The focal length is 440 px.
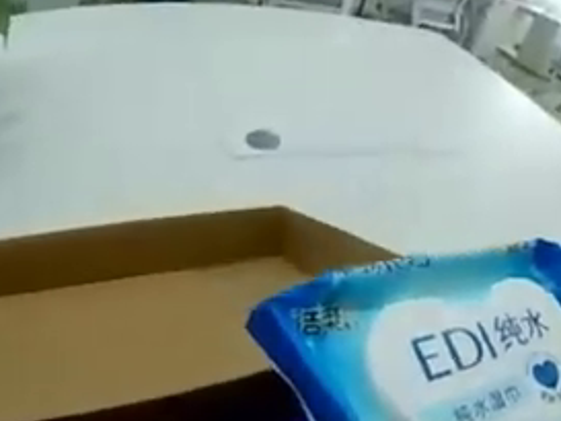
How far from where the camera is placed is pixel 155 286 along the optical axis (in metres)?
0.288

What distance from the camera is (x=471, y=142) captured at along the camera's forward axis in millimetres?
597

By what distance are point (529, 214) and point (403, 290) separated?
16.43 inches

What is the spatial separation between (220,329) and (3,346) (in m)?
0.131

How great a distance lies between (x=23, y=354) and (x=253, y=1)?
295.7 centimetres

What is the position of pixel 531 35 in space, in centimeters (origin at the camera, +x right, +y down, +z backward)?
(253.6, -195.8, -379.7)

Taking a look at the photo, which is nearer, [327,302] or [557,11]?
[327,302]

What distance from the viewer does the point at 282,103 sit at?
0.567 meters

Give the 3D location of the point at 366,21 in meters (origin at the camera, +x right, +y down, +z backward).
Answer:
(0.198, -0.486, -1.019)

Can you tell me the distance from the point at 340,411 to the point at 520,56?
16.042 feet

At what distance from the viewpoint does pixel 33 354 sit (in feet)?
0.638

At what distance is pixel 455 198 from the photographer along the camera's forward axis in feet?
1.542

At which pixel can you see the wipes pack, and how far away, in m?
(469, 372), 0.140 m

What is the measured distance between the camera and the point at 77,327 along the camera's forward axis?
22.9 centimetres

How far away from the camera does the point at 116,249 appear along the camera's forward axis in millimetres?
292

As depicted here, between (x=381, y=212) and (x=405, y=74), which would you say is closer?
(x=381, y=212)

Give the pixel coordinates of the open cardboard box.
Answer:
(5, 385)

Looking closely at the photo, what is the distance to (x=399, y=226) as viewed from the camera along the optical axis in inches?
16.21

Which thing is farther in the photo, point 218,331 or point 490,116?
point 490,116
